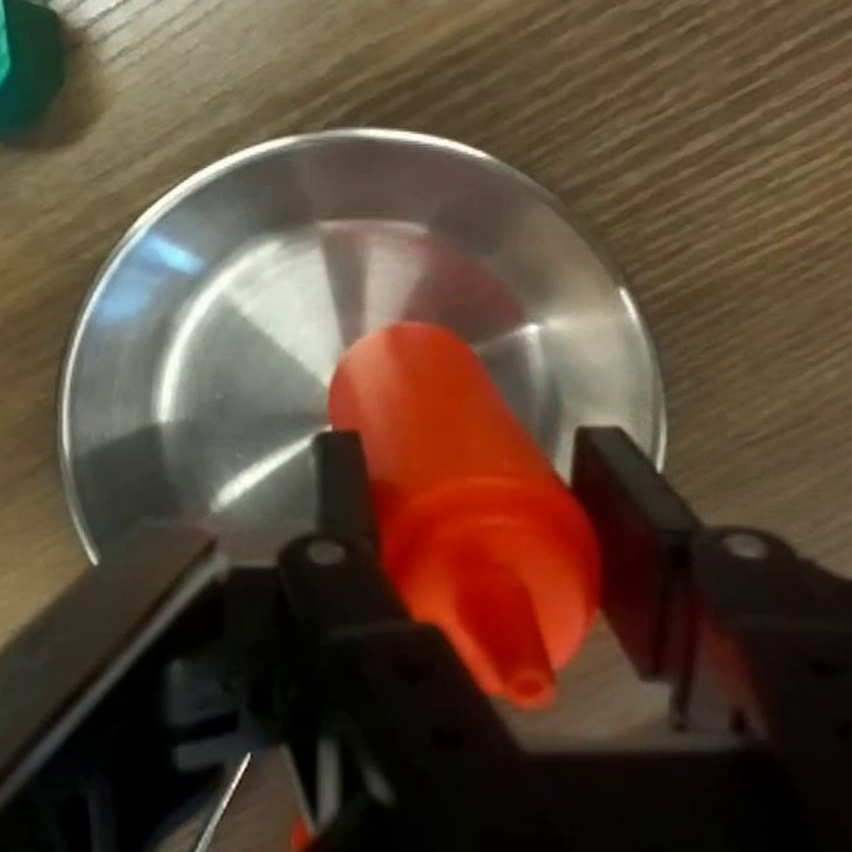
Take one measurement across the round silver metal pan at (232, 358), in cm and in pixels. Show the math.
Actual span ≈ 12.9 cm
Edge pixels: (61, 380), (617, 275)
Span in pixels = √((617 − 61)² + (380 − 275)²) = 566 px
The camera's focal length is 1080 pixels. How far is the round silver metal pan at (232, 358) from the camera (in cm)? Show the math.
Distance = focal length × actual span ÷ span in pixels = 1080 × 12.9 ÷ 566 = 24.6 cm
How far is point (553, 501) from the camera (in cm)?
13.7
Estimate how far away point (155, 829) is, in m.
0.09
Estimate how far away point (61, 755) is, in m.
0.09
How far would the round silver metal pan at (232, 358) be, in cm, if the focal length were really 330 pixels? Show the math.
Distance = focal length × actual span ÷ span in pixels = 330 × 12.9 ÷ 566 = 7.5 cm
